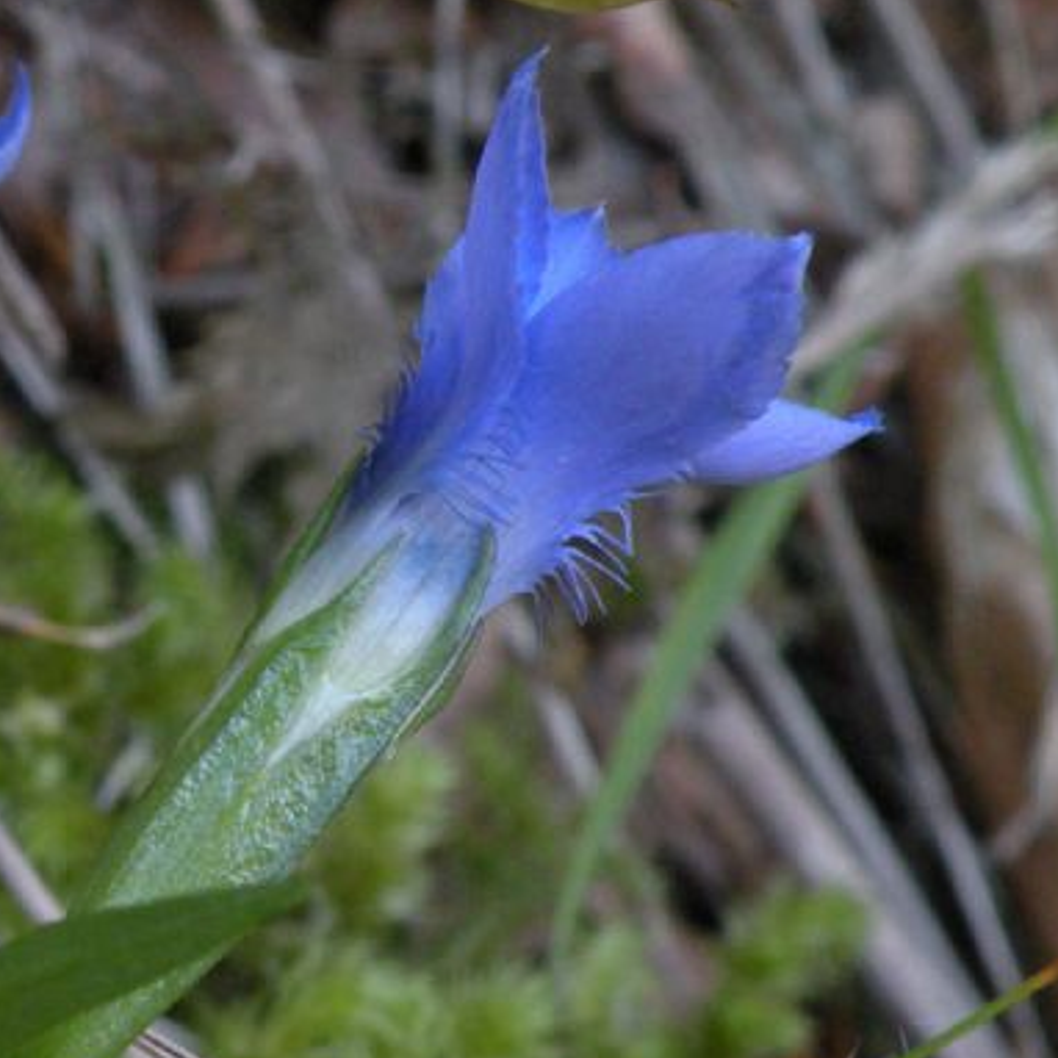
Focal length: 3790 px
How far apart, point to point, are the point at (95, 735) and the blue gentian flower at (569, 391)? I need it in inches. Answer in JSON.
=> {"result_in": 2.5}
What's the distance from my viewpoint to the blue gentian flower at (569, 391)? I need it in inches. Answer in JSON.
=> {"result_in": 5.1}
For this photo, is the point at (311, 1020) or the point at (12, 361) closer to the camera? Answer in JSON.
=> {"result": "point at (311, 1020)"}
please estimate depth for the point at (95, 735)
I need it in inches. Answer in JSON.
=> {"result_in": 7.5}
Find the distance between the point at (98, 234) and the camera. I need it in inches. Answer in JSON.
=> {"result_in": 8.6}
